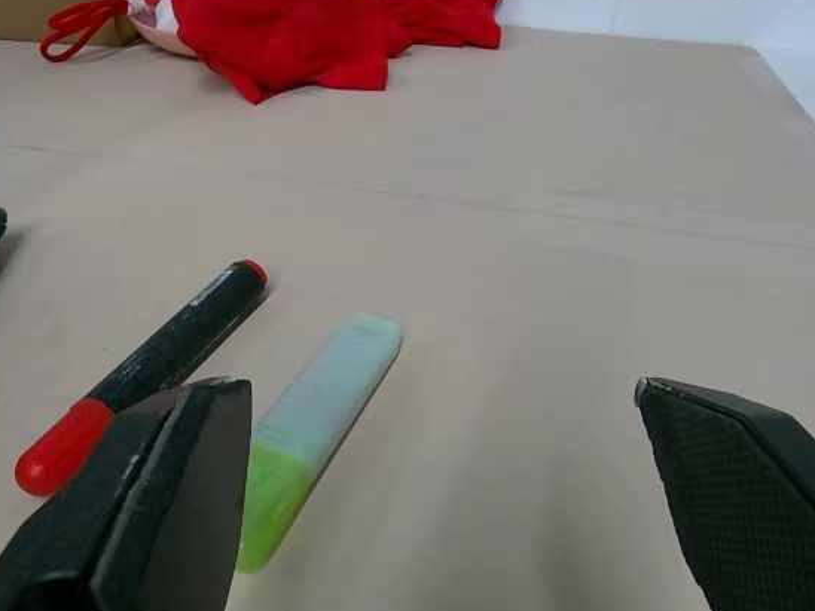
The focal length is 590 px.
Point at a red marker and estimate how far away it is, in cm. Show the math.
Location: (171, 354)
Endpoints: (23, 486), (263, 271)
Size in pixels = sqrt((263 - 23)^2 + (486 - 271)^2) = 322 px
Real size: about 11.9 cm
Depth = focal length * real size / size in pixels = 590 * 11.9 / 322 = 21.8 cm
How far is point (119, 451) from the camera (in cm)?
6.7
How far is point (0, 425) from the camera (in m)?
0.20
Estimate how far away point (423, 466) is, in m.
0.19
